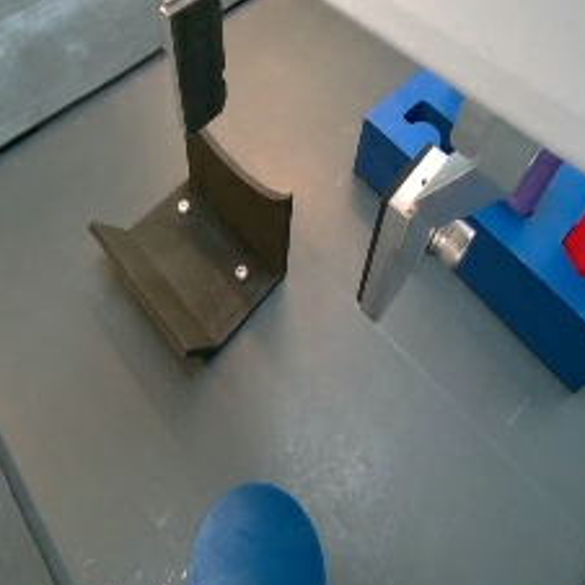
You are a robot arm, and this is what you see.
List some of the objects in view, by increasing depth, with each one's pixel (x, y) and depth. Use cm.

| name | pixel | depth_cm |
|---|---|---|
| purple peg | [542, 172] | 28.7 |
| black plastic bracket | [210, 252] | 34.6 |

